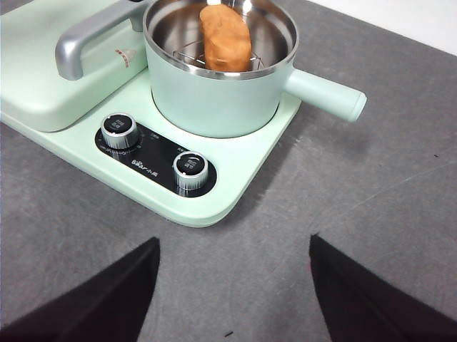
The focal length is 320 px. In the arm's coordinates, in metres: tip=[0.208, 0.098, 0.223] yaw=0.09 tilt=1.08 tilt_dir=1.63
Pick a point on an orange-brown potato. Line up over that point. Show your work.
Orange-brown potato: at (225, 36)
Where the gripper would land: below the image
Gap right in the image ≈ -0.008 m
Gap up in the image ≈ 0.253 m
Image right, in the arm's axes = (cos(yaw), sin(yaw)) = (cos(0.09), sin(0.09)) = (0.996, 0.090)
Image up, in the arm's axes = (-sin(yaw), cos(yaw)) = (-0.090, 0.996)
Move = gap right × image right + gap up × image up = -0.008 × (0.996, 0.090) + 0.253 × (-0.090, 0.996) = (-0.031, 0.251) m
New position = tip + move = (0.208, 0.098) + (-0.031, 0.251) = (0.177, 0.349) m
Length of the move = √((-0.031)² + 0.251²) = 0.253 m
Lined up before moving (within 0.02 m)? 0.253 ≥ 0.02, so no
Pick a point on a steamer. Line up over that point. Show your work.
Steamer: at (215, 96)
Where the gripper would land: below the image
Gap right in the image ≈ -0.015 m
Gap up in the image ≈ 0.189 m
Image right, in the arm's axes = (cos(yaw), sin(yaw)) = (cos(0.09), sin(0.09)) = (0.996, 0.090)
Image up, in the arm's axes = (-sin(yaw), cos(yaw)) = (-0.090, 0.996)
Move = gap right × image right + gap up × image up = -0.015 × (0.996, 0.090) + 0.189 × (-0.090, 0.996) = (-0.032, 0.187) m
New position = tip + move = (0.208, 0.098) + (-0.032, 0.187) = (0.176, 0.285) m
Length of the move = √((-0.032)² + 0.187²) = 0.190 m
Lined up before moving (within 0.02 m)? 0.190 ≥ 0.02, so no
